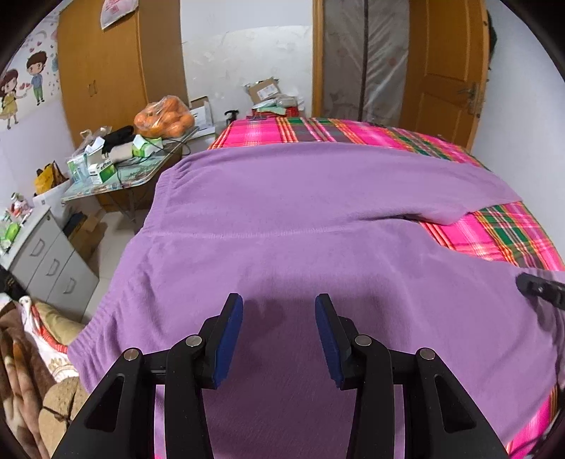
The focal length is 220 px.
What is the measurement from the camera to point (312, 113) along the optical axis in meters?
1.420

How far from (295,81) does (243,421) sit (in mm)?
1713

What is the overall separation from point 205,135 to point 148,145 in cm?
73.3

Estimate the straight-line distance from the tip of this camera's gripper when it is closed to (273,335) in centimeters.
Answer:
2.6

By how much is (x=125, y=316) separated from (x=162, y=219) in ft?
0.378

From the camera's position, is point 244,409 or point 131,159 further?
point 131,159

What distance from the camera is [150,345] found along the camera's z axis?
0.392ft

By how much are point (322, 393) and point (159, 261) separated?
0.165 metres

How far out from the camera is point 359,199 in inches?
9.11

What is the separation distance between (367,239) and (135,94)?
138.3 cm

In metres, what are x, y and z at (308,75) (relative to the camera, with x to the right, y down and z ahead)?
(0.192, -1.189, 1.209)

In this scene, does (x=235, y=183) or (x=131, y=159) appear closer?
(x=235, y=183)

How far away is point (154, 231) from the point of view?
0.199 meters

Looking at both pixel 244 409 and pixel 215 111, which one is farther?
pixel 215 111

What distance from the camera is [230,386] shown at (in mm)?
110

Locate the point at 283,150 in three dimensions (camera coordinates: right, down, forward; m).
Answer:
(0.004, -0.141, 0.313)

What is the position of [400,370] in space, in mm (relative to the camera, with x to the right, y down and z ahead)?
(43, 46, 61)

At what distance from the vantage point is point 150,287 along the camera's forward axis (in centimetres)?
15.4

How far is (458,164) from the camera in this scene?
343 mm

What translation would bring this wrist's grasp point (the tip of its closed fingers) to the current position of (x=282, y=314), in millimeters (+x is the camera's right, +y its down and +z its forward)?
(1, 14, 12)

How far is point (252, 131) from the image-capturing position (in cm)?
43.9

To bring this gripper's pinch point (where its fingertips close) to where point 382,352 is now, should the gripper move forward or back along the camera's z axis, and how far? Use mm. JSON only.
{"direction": "back", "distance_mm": 64}

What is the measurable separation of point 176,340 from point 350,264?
0.141 metres

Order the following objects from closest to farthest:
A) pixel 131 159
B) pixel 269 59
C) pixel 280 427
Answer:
1. pixel 280 427
2. pixel 131 159
3. pixel 269 59

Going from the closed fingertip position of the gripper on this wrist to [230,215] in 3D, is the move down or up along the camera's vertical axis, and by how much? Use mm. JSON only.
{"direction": "up", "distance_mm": 62}

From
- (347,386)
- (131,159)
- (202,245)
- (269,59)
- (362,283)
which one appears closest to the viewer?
(347,386)

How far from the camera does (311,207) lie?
0.219 metres
